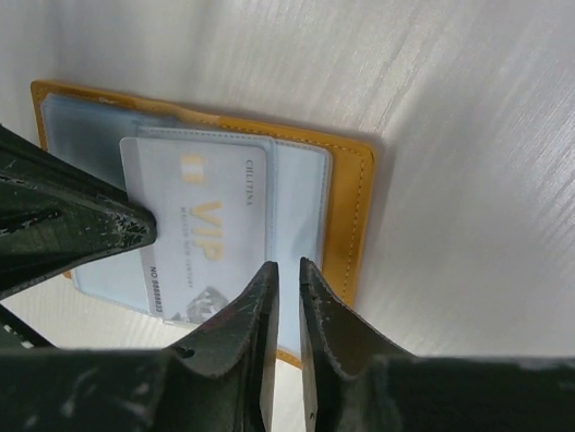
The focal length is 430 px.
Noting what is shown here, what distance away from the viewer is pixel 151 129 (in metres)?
0.16

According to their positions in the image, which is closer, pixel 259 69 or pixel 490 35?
pixel 490 35

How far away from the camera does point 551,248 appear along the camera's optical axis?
0.13 metres

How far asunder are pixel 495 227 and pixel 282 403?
0.13 m

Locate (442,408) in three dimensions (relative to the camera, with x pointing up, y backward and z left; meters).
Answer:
(-0.014, -0.031, -0.011)

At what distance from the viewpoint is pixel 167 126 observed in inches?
6.37

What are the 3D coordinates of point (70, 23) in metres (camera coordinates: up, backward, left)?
(0.079, -0.176, 0.089)

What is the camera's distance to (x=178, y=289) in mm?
195

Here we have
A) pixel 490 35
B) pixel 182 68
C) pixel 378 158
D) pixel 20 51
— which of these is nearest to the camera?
pixel 490 35

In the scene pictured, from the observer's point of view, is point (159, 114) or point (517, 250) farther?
point (159, 114)

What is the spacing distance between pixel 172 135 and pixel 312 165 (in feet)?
0.18

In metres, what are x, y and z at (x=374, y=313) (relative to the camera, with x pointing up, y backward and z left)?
(-0.037, -0.163, -0.033)

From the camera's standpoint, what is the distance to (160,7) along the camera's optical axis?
0.15 meters

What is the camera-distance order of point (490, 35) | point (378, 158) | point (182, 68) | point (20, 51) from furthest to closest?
point (20, 51) → point (182, 68) → point (378, 158) → point (490, 35)

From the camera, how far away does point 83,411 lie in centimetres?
3.1

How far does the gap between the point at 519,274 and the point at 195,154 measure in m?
0.12

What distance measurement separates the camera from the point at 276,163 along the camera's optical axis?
15.3 centimetres

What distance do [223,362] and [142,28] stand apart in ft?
0.46

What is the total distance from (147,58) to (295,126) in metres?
0.07

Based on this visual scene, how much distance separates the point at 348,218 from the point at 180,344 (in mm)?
85

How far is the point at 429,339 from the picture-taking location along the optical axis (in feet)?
0.51

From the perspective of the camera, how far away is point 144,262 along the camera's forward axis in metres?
0.20

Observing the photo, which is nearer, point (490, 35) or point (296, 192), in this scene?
point (490, 35)
